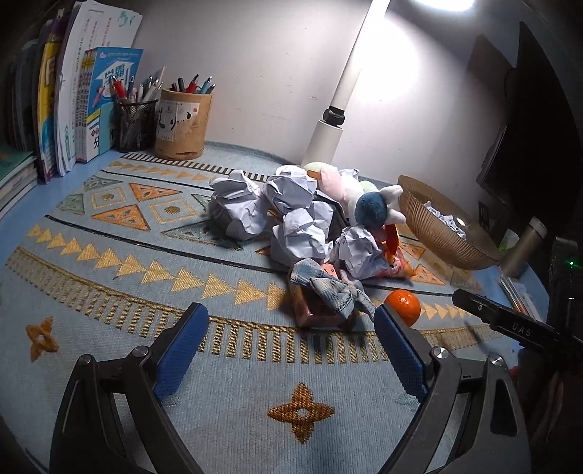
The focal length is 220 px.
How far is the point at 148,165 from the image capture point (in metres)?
0.301

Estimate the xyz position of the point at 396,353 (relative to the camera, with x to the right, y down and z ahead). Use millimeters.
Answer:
(47, 48, 81)

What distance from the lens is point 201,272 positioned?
18.3 cm

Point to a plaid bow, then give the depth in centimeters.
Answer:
(327, 292), 15.3 centimeters

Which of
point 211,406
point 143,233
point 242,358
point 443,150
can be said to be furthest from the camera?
point 443,150

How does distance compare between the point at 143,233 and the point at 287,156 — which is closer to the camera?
the point at 143,233

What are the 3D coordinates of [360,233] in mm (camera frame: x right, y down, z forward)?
(67, -9, 204)

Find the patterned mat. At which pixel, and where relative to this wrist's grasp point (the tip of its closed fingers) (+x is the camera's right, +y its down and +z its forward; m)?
[128,255], offset (-0.147, -0.023, 0.036)

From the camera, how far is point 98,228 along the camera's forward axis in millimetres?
174

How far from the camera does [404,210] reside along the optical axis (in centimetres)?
34.7

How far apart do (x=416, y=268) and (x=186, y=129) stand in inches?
16.64

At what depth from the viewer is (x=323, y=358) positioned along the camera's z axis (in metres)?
0.153

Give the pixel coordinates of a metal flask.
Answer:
[524,241]

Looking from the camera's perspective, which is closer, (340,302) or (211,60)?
(340,302)

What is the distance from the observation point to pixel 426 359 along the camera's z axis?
0.207 ft

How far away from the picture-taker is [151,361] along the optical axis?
0.062 metres

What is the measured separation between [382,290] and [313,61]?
1.324 ft

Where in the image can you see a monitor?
(528, 128)

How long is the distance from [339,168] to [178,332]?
451mm

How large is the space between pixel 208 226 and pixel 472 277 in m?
0.477

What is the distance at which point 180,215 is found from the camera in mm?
232

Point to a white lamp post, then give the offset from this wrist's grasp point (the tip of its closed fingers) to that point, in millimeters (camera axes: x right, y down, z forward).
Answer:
(338,106), offset (82, -259, 180)
